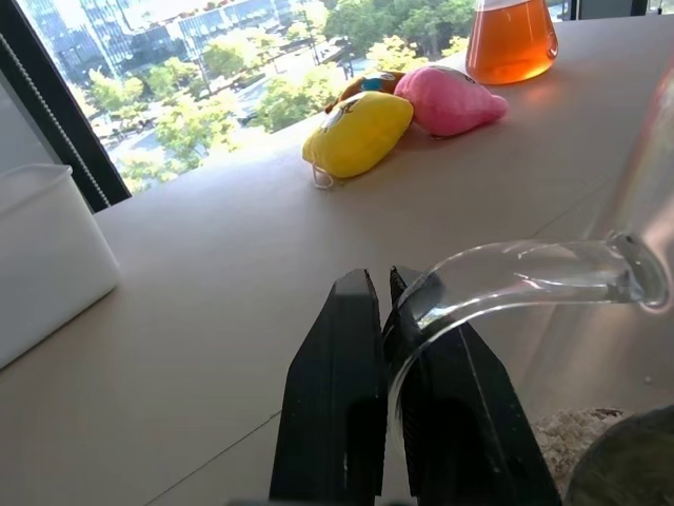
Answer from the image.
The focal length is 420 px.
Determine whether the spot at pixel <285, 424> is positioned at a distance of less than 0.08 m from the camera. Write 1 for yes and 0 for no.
1
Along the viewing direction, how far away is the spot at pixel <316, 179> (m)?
About 0.42 m.
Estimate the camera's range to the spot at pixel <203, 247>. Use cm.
About 37 cm.
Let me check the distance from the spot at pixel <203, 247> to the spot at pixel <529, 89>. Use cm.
About 40 cm.
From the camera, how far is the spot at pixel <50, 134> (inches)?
About 28 in.
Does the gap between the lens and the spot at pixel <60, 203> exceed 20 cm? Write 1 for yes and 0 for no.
1
